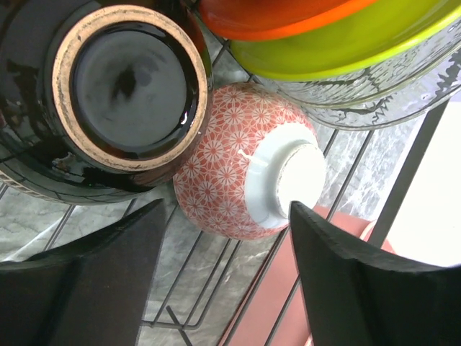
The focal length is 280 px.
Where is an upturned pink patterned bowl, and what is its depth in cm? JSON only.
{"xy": [216, 155], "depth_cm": 16.2}
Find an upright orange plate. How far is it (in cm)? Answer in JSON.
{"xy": [281, 14], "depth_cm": 10.9}
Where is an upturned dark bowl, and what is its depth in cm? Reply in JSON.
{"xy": [130, 86], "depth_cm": 9.2}
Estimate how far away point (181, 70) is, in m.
0.103
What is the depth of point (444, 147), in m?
0.482
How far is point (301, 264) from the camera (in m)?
0.125
